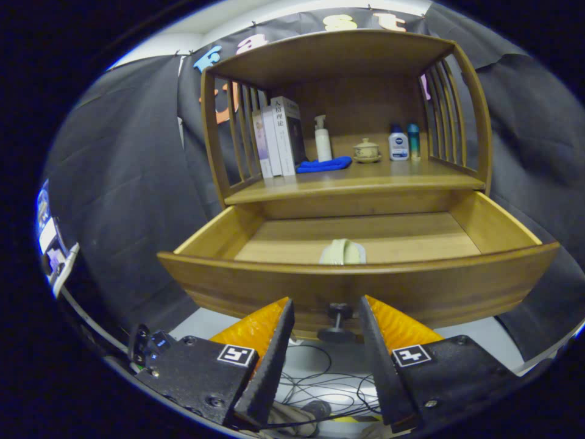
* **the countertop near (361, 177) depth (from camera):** 366 millimeters
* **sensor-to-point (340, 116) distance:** 540 millimeters
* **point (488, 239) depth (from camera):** 193 millimeters
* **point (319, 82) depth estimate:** 496 millimeters
